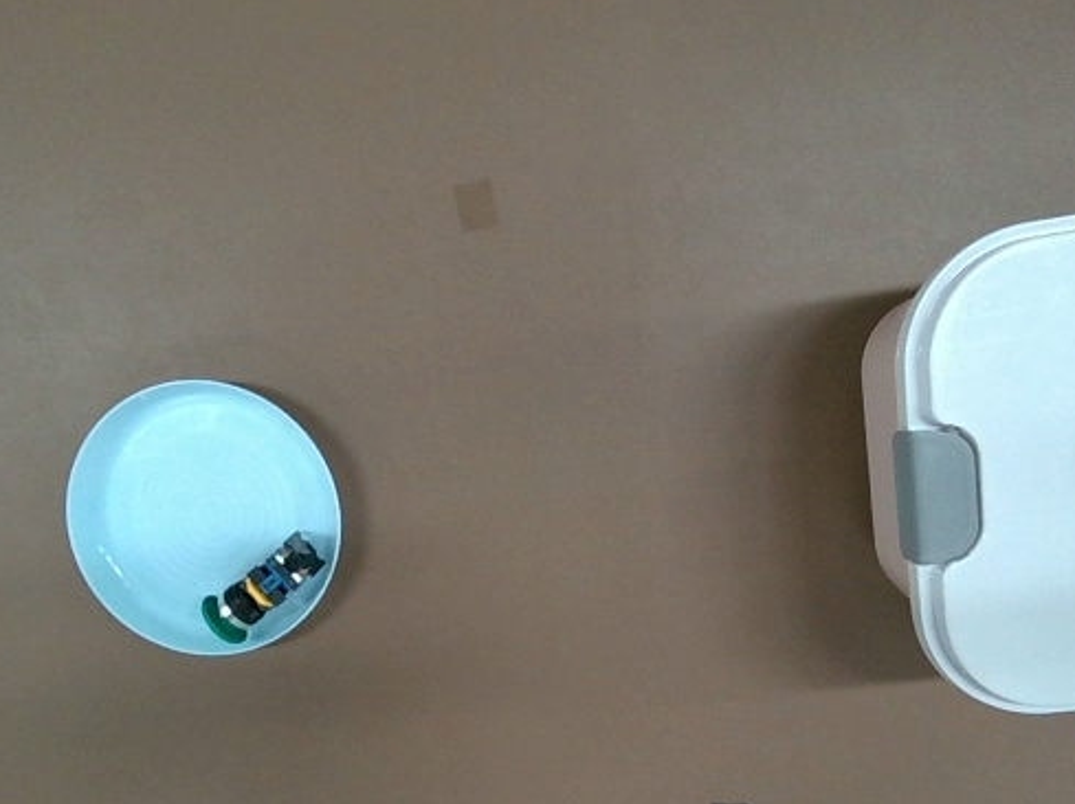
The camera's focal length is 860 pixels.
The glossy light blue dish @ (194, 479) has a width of 0.185m.
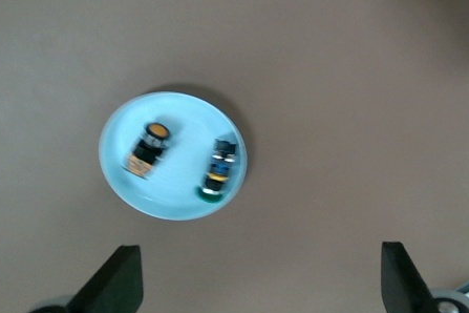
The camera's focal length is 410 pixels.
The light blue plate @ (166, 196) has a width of 0.189m.
